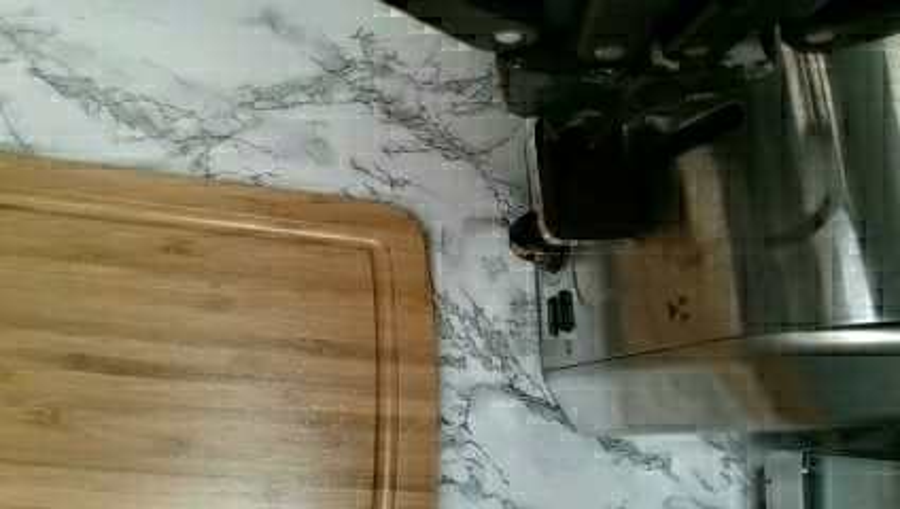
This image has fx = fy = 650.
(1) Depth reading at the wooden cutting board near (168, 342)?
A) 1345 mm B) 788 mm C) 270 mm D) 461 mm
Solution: C)
